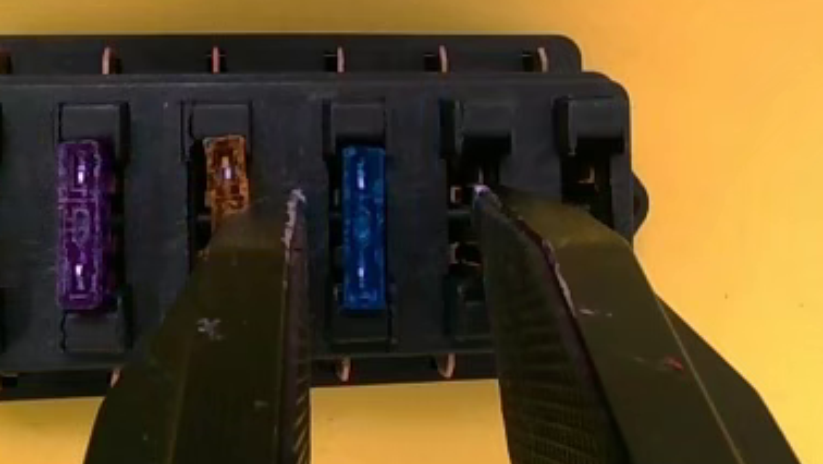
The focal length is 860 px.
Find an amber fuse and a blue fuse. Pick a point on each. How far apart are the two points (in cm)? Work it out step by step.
Amber fuse: pixel (223, 175), depth ≈ 11.0 cm
Blue fuse: pixel (362, 227), depth ≈ 11.1 cm
Gap across the image ≈ 1.9 cm
Depth gap = 11.1 − 11.0 = 0.1 cm
Straight-line distance = √(gap across the image² + depth gap²) = √(1.9² + 0.1²) = 1.9 cm
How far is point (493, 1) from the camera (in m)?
0.14
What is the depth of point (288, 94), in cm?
11.2
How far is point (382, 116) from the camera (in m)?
0.11
